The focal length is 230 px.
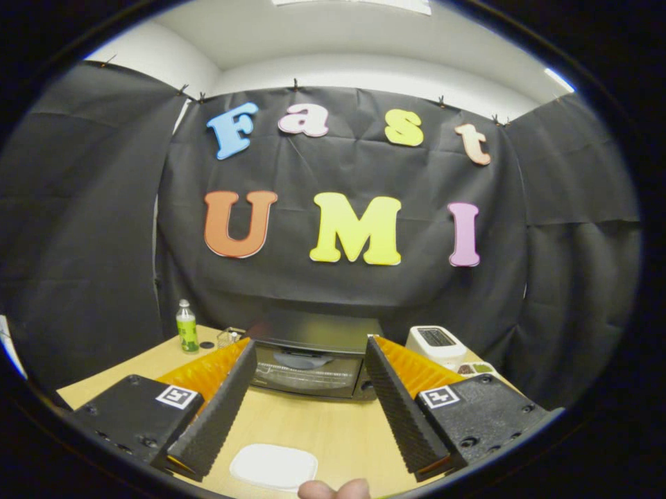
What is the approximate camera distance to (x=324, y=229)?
33.51 inches

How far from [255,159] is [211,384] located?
100.2 centimetres

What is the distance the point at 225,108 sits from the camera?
2.897 feet

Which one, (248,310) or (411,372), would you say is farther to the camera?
(248,310)

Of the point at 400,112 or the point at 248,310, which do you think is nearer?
the point at 248,310

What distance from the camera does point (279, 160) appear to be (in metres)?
0.88

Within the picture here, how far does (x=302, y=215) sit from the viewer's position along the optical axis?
2.818 ft

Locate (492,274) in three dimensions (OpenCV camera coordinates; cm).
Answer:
(72.0, 11.4, 82.6)

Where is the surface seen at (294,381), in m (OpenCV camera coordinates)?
(-0.080, 0.340, 0.423)

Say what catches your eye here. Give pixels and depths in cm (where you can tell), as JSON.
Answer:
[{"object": "green-labelled bottle", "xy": [186, 328], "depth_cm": 52.4}, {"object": "small clear container", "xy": [229, 336]}, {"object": "white plate", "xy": [273, 466]}, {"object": "wooden table", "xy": [320, 430]}, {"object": "white appliance", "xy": [436, 343], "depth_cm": 49.1}, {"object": "black toaster oven", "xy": [313, 360], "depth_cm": 39.6}]

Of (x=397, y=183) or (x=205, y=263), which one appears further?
(x=397, y=183)

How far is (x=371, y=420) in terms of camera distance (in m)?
0.36

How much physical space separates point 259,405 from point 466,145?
4.628 feet

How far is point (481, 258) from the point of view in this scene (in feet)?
2.72

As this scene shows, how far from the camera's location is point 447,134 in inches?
35.53

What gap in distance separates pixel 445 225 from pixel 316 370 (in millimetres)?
767

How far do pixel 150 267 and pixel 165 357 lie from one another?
1.634ft

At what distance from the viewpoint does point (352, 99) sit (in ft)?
3.01
